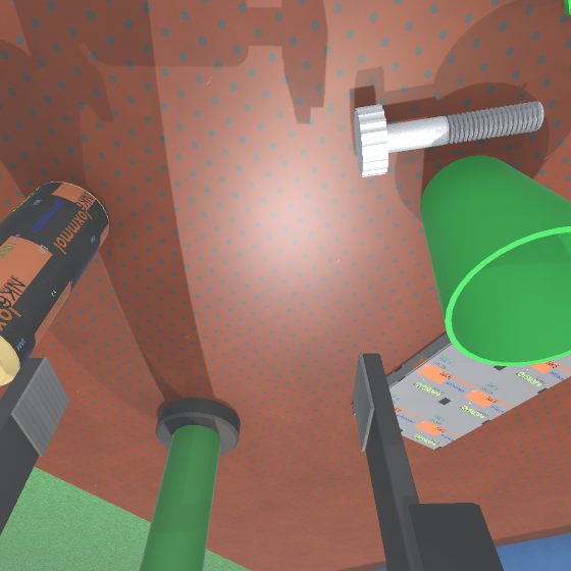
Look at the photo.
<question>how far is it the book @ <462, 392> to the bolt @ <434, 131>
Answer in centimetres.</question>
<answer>26.9 centimetres.</answer>
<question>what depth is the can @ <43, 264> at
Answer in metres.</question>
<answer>0.220 metres.</answer>
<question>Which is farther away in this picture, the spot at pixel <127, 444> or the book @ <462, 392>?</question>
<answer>The spot at pixel <127, 444>.</answer>
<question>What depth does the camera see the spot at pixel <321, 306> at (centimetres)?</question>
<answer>34.5 centimetres.</answer>
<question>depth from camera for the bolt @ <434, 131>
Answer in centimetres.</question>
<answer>22.6 centimetres.</answer>
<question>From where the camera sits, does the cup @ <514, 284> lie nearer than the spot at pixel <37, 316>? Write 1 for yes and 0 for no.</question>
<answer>0</answer>
